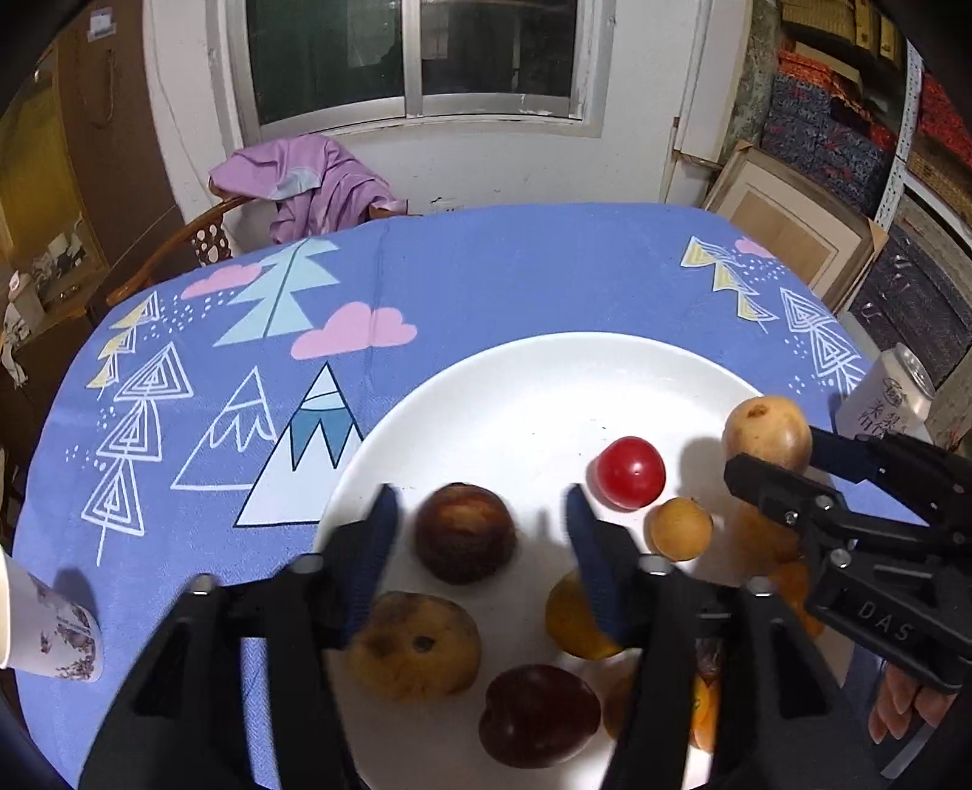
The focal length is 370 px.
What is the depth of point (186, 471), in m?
0.17
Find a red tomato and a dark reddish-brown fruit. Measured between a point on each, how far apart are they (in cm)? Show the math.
Red tomato: pixel (629, 470), depth ≈ 14.7 cm
Dark reddish-brown fruit: pixel (463, 525), depth ≈ 13.4 cm
Difference across the image ≈ 7.1 cm
Depth difference = 14.7 - 13.4 = 1.3 cm
Total distance = √(difference across the image² + depth difference²) = √(7.1² + 1.3²) = 7.2 cm
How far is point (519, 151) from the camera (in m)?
0.97
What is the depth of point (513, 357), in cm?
18.4
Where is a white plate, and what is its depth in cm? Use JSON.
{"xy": [517, 420], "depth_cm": 18.2}
